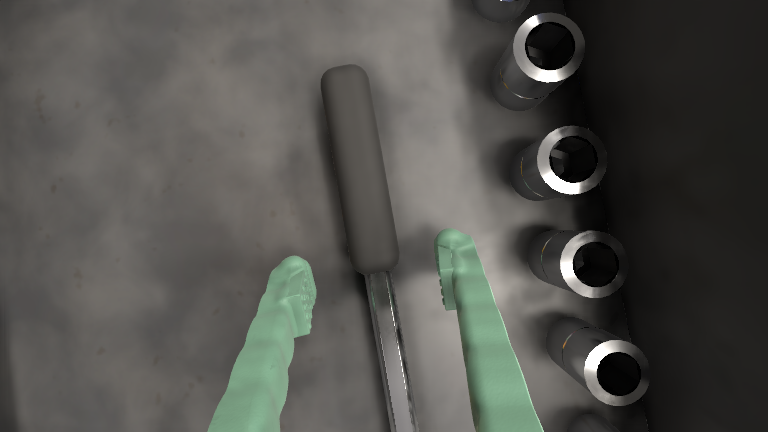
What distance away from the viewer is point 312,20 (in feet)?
0.650

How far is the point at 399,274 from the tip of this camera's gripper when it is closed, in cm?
2.5

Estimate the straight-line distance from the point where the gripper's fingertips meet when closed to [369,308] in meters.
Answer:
0.033

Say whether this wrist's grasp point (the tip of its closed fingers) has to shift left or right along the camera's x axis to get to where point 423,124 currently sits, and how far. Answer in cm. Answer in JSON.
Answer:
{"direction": "right", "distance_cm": 2.7}

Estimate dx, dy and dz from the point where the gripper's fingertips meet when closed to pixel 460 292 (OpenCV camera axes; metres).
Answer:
(0.031, 0.000, -0.055)

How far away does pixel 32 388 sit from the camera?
7.72 inches

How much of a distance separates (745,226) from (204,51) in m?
0.258

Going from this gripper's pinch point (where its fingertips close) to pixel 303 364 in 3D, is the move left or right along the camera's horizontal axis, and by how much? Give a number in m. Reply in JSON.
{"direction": "left", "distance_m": 0.040}

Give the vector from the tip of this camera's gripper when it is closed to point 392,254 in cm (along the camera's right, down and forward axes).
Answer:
(0.9, -0.6, 0.0)

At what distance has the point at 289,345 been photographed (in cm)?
12.0

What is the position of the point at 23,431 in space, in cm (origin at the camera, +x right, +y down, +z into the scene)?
(-20.3, 12.2, 19.5)

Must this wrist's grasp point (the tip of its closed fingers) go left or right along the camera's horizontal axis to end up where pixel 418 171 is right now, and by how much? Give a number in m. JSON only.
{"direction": "right", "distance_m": 0.024}

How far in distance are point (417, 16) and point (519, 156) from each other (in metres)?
0.098

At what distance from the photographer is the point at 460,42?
0.195 meters

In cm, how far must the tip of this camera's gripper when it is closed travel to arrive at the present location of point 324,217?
4.4

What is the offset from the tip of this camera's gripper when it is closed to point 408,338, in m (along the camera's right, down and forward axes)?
(0.018, 0.042, 0.018)

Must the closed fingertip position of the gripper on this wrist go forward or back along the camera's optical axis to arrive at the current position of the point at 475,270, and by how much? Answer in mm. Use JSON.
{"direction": "back", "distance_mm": 40}

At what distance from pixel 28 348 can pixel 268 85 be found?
0.664 ft

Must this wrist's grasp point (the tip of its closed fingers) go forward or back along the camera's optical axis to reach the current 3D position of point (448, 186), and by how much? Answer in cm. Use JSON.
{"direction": "forward", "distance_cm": 2.1}

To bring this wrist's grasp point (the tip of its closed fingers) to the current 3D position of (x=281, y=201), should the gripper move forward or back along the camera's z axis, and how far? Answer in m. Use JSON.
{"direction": "forward", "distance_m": 0.024}
